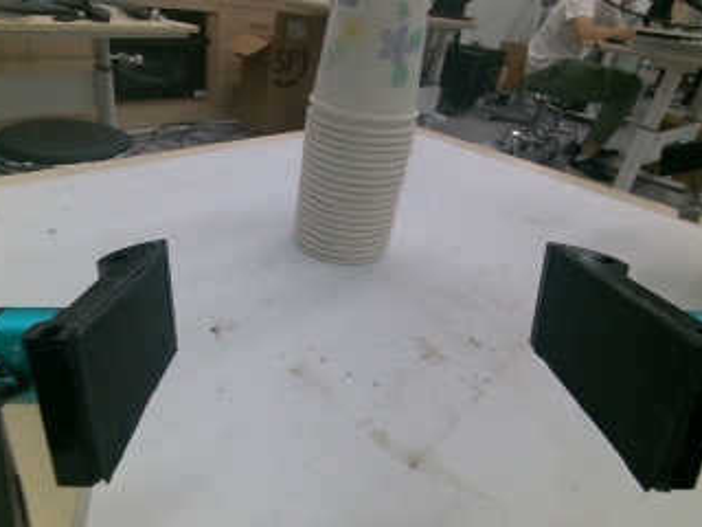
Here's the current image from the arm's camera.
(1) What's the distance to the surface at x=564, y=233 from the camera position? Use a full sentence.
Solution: The camera sees the surface at x=564, y=233 at a depth of 17.5 inches.
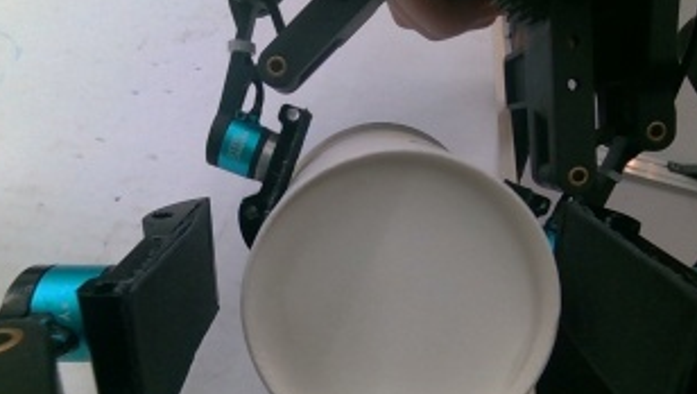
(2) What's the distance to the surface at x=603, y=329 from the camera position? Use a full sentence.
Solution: The camera sees the surface at x=603, y=329 at a depth of 3.4 inches.
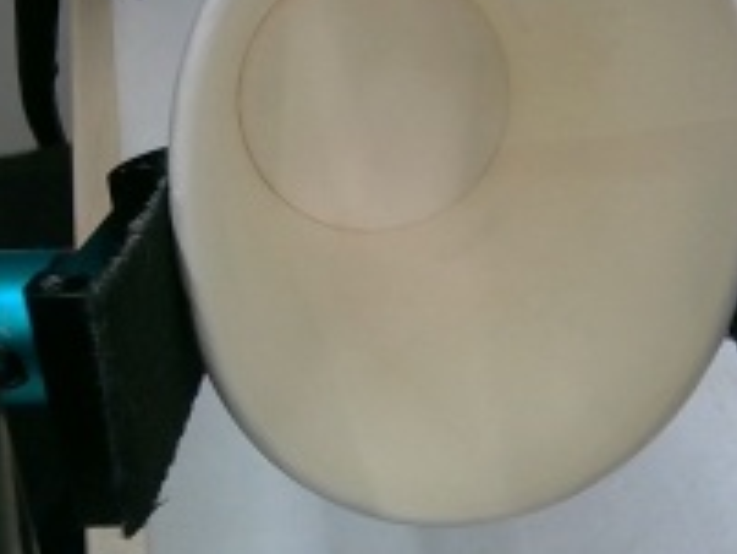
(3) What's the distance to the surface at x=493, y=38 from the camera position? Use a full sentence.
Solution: The camera sees the surface at x=493, y=38 at a depth of 4.9 inches.
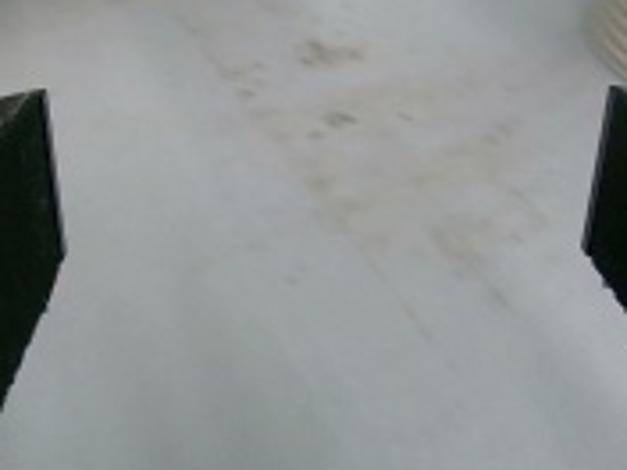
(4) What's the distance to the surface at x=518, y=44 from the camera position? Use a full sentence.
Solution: The camera sees the surface at x=518, y=44 at a depth of 10.5 inches.
